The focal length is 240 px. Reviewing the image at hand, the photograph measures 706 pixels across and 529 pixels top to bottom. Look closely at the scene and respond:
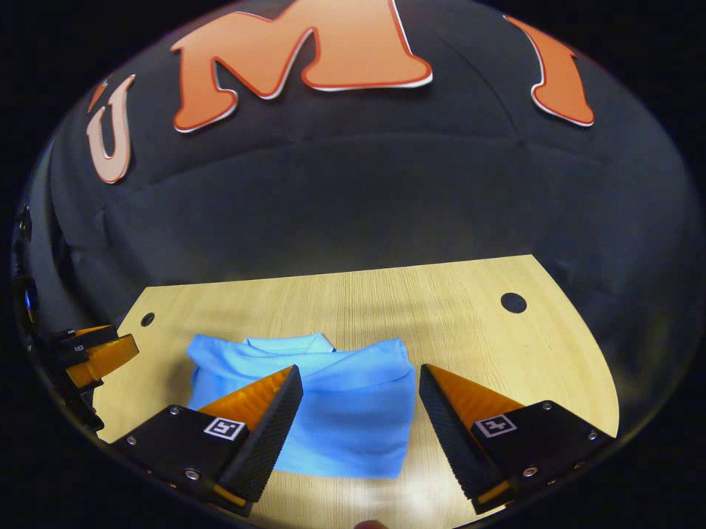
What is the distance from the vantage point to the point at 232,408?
0.270ft

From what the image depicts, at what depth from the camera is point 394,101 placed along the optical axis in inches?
8.40

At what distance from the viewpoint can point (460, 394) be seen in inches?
3.72

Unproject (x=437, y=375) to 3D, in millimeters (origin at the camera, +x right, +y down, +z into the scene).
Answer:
(51, 75, 119)

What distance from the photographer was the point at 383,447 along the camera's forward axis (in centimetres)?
18.2

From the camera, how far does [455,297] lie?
1.201 feet

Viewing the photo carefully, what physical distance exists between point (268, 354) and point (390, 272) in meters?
0.27

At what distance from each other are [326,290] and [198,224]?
0.904 ft

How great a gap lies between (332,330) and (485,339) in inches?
9.11

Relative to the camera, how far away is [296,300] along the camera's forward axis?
1.357 ft

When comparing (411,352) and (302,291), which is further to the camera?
(302,291)

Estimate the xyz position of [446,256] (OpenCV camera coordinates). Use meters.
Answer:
(0.175, -0.019, 0.420)

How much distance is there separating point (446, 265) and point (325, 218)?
0.829 feet

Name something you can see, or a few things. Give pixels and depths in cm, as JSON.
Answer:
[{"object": "table", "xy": [398, 308], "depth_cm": 36.6}]

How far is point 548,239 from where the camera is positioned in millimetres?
369

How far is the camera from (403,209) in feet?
1.11

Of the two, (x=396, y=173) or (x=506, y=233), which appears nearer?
(x=396, y=173)

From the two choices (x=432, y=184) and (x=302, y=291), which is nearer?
(x=432, y=184)
